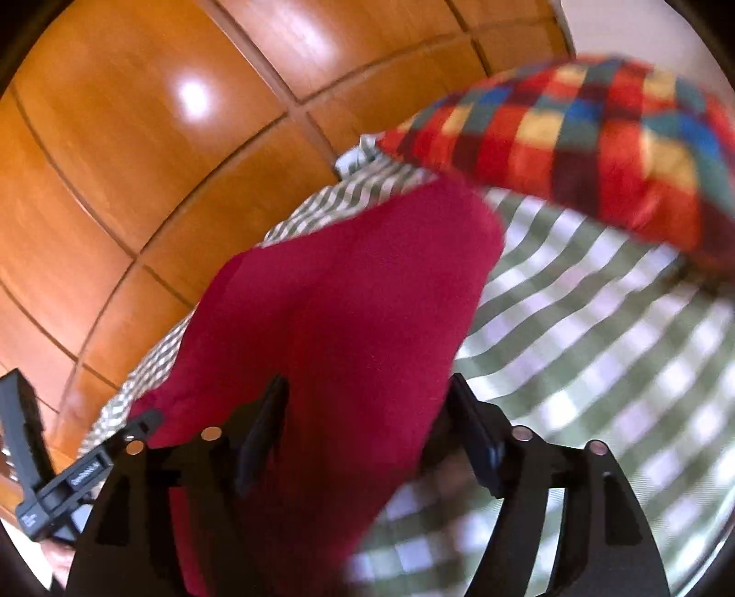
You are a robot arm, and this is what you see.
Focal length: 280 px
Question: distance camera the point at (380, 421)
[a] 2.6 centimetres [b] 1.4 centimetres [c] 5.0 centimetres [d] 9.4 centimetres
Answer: [d] 9.4 centimetres

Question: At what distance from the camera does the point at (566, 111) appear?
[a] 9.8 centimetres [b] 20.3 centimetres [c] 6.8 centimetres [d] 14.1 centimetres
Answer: [d] 14.1 centimetres

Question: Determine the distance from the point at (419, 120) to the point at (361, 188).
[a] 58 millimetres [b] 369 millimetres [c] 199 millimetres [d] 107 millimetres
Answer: [d] 107 millimetres

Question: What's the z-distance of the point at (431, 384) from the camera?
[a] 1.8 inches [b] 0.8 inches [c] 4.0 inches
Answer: [c] 4.0 inches

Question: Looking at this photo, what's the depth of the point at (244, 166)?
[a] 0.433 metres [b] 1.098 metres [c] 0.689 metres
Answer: [a] 0.433 metres

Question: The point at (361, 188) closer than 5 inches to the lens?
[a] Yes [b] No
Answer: [b] No

